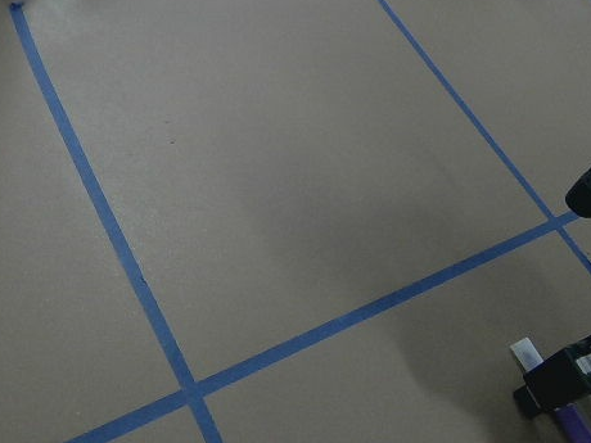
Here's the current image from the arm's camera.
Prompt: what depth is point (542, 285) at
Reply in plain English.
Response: About 538 mm.

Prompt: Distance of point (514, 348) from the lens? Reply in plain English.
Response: Depth: 485 mm.

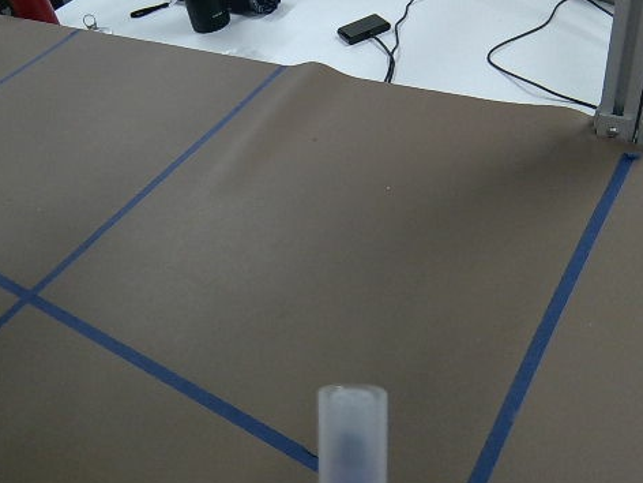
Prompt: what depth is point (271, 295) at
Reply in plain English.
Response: About 503 mm.

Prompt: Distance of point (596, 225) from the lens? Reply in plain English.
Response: Depth: 494 mm.

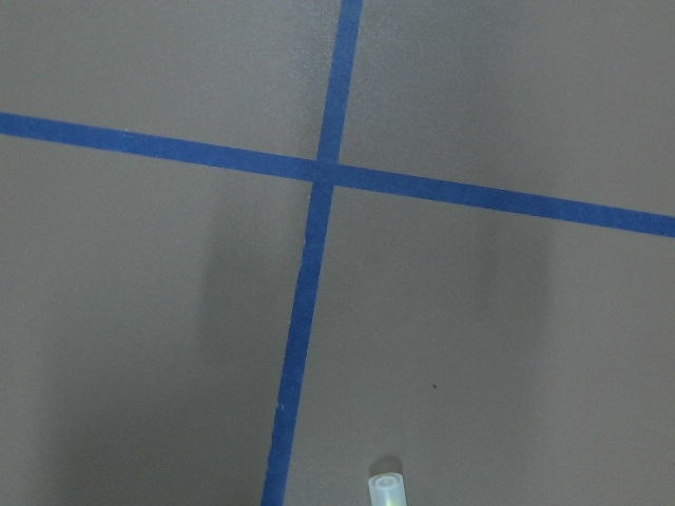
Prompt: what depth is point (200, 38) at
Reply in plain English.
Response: About 229 mm.

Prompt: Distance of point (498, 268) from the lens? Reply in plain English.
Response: Depth: 231 mm.

